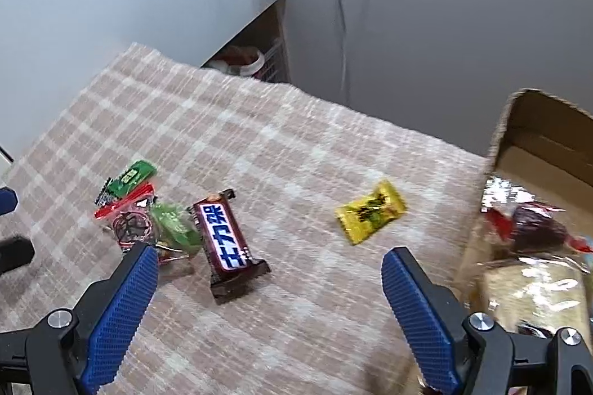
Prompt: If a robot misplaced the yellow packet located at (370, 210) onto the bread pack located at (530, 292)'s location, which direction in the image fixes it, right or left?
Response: left

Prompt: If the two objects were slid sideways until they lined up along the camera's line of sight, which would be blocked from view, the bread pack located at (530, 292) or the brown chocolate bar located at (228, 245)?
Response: the brown chocolate bar

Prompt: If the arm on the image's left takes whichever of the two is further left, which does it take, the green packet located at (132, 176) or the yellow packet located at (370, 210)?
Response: the green packet

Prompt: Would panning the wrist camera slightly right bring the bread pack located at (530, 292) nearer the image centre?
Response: yes

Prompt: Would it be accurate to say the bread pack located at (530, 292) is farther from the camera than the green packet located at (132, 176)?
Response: no

